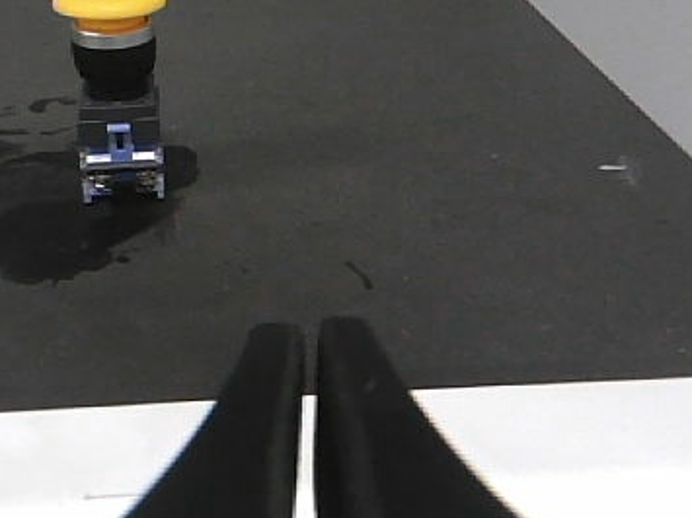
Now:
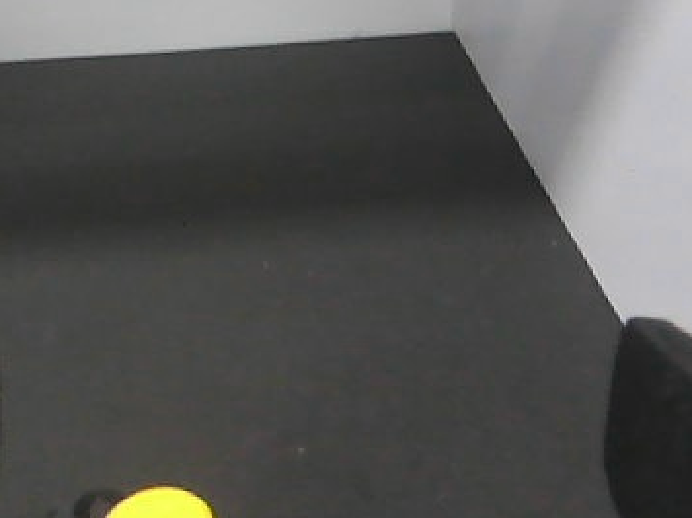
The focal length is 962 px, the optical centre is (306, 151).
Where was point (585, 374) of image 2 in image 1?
[522, 52]
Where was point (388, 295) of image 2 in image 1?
[341, 14]
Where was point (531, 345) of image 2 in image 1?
[472, 40]
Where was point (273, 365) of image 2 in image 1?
[228, 44]
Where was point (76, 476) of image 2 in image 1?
[34, 91]
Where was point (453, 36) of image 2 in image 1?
out of view
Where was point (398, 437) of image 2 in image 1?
[343, 79]
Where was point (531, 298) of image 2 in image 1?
[475, 18]
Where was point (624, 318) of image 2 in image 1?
[561, 24]
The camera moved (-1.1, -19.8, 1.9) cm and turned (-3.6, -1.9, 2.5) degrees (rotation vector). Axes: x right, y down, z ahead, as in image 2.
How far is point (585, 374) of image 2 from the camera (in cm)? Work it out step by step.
In image 1: (522, 52)
Lens distortion: small
Corrected for the turn = (522, 52) rotated by (3.6, 1.9, -2.5) degrees = (552, -21)
Shift in y = -21 - 374 = -395 px
Pixels from centre = -21 - 151 = -172 px
Depth = (focal length * move down - pixels from centre * move ahead) / shift = (962 * (-19.8) - (-172) * 1.9) / (-395) = (-19047.6 - (-326.8)) / (-395) = -18720.8 / (-395) = 47.4 cm
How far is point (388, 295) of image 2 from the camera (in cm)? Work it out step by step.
In image 1: (341, 14)
Lens distortion: small
Corrected for the turn = (341, 14) rotated by (3.6, 1.9, -2.5) degrees = (366, -51)
Shift in y = -51 - 295 = -346 px
Pixels from centre = -51 - 151 = -202 px
Depth = (focal length * move down - pixels from centre * move ahead) / shift = (962 * (-19.8) - (-202) * 1.9) / (-346) = (-19047.6 - (-383.8)) / (-346) = -18663.8 / (-346) = 53.9 cm
